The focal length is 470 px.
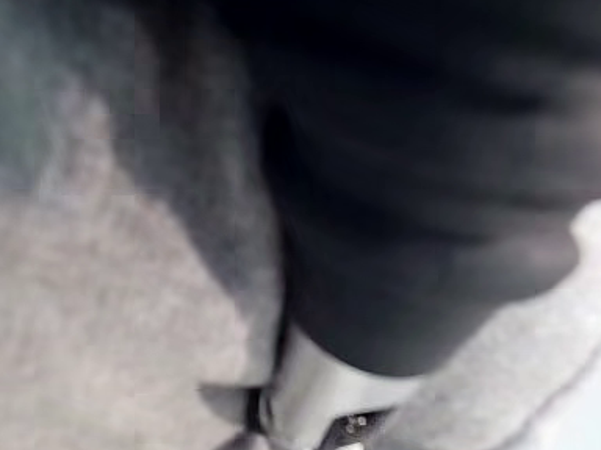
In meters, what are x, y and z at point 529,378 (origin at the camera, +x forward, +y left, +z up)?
(0.090, -0.042, -0.029)

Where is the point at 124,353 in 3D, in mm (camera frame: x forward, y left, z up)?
(67, 26, -19)

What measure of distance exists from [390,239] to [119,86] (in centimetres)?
3.9

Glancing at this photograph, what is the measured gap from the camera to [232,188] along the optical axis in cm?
6.8

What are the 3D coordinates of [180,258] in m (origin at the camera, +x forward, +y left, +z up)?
(0.067, 0.018, -0.005)

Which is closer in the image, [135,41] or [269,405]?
[135,41]

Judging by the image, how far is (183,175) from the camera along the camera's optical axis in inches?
2.61

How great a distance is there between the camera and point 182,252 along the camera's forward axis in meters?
0.067

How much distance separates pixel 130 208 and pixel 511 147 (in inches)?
1.82

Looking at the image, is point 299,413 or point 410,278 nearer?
point 410,278

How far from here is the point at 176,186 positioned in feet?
0.217

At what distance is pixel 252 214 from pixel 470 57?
3.5 cm

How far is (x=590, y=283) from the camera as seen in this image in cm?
8.4

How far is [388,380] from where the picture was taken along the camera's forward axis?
0.070 metres

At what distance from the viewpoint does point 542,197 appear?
0.052 metres

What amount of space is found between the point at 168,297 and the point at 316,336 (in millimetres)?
23

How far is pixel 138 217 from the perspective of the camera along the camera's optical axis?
65 mm

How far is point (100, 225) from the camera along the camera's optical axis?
63mm

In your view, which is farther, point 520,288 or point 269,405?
point 269,405

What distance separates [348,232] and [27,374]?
0.048 m
